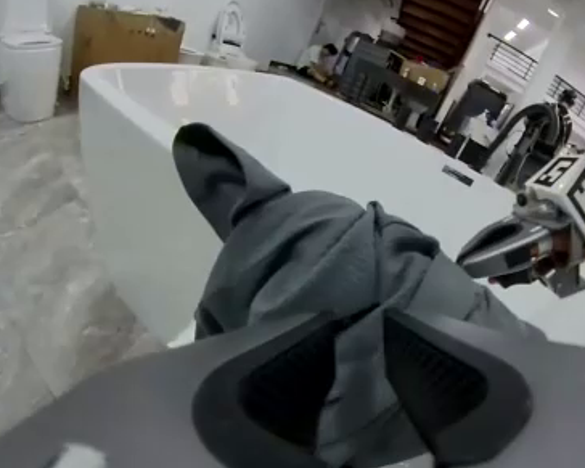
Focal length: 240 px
(1) Camera-to-pixel x=468, y=84 range? No need to be exact.
Solution: Judging by eye, pixel x=468, y=84 is 7 feet from the camera.
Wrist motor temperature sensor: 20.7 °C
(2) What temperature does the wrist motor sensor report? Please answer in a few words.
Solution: 20.7 °C
(3) Less than 0.96 feet between the lens and the cloth at x=312, y=254? Return a boolean.
Solution: True
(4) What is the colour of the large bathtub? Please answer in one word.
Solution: White
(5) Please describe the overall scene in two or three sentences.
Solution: A gripper holds a dark grey cloth in front of a large white bathtub in an indoor space with a grey tiled floor. Behind the bathtub are a cardboard box, white toilet-like fixtures and a cluttered dark work surface. Part of another mechanical device is visible at the right edge.
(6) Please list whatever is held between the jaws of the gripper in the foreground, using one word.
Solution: Cloth
